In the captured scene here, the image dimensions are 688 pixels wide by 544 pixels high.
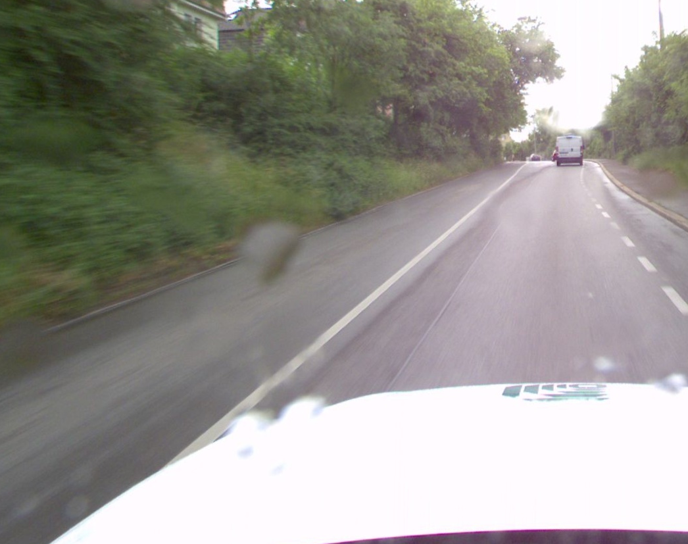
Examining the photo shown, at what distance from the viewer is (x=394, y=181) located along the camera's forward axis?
24886 millimetres

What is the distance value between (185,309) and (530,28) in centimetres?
6247

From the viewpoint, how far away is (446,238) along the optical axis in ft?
36.8

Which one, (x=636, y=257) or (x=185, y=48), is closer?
(x=636, y=257)

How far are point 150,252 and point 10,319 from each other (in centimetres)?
276

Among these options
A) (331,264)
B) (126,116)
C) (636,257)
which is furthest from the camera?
(126,116)

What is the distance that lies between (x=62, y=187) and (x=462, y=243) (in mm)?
5374

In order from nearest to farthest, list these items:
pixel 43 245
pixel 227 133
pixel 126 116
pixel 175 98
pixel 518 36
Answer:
pixel 43 245 < pixel 175 98 < pixel 126 116 < pixel 227 133 < pixel 518 36

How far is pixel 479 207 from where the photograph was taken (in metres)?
16.1

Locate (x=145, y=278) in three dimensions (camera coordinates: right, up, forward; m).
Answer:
(-2.42, 0.00, 9.82)

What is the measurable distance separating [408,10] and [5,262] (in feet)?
86.8

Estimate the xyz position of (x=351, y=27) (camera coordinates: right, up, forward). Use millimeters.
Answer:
(196, 8011, 21462)

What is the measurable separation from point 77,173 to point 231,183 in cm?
542

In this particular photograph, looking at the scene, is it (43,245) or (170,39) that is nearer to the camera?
(43,245)

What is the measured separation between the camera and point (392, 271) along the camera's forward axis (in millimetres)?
8684

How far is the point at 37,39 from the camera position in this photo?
1052 centimetres

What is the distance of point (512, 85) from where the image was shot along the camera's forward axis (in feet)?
200

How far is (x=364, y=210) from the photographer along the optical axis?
1870 centimetres

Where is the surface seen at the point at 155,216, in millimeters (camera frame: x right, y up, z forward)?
(-2614, 898, 10857)

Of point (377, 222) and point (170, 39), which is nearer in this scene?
point (170, 39)

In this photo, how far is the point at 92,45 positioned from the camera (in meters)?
11.1

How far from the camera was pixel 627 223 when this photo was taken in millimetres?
11427

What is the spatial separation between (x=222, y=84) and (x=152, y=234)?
9.42m
